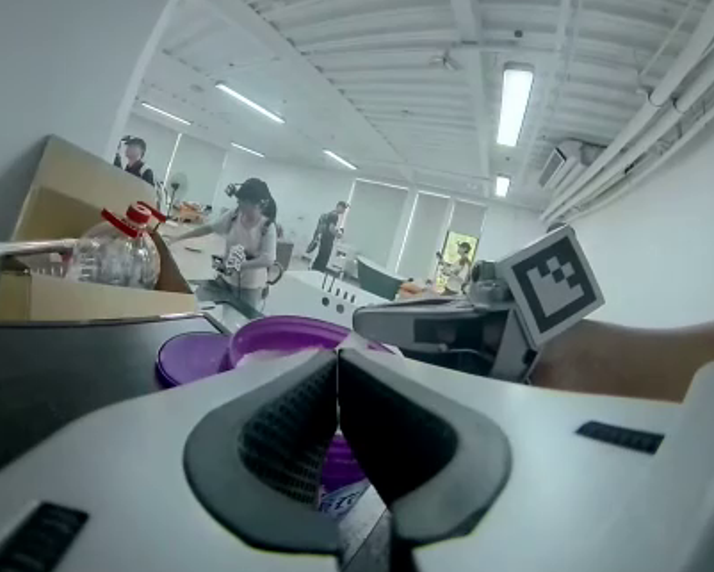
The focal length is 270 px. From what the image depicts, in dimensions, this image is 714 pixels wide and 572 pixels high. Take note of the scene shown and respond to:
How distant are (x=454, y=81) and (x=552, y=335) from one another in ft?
8.712

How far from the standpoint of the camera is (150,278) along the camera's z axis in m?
0.637

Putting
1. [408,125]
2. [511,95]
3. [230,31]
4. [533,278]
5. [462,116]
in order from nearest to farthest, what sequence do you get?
[533,278] < [511,95] < [230,31] < [462,116] < [408,125]

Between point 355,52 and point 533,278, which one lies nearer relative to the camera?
point 533,278

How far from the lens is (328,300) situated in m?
3.168

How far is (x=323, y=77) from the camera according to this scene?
234.0 cm

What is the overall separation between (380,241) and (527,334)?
4480mm

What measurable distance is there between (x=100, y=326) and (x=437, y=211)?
4.629 metres

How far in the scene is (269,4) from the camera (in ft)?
4.202

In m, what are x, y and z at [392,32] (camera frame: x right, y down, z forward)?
(0.318, -1.870, 1.464)

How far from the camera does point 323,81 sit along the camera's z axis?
7.774 feet

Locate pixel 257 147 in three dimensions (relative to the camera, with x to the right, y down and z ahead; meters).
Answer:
(-1.756, -2.393, 4.084)

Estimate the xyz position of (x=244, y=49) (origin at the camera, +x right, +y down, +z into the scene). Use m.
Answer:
(-1.146, -2.386, 1.929)

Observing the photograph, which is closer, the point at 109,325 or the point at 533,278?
the point at 533,278

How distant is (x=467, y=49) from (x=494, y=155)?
241.4cm

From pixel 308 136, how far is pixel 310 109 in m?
0.635

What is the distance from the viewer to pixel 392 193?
14.387 feet

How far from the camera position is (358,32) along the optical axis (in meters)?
1.535

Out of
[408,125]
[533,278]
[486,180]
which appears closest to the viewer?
[533,278]

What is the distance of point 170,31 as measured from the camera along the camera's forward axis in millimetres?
1612

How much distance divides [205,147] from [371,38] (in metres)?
4.030

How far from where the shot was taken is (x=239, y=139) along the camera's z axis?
400.4cm

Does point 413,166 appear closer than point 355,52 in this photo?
No
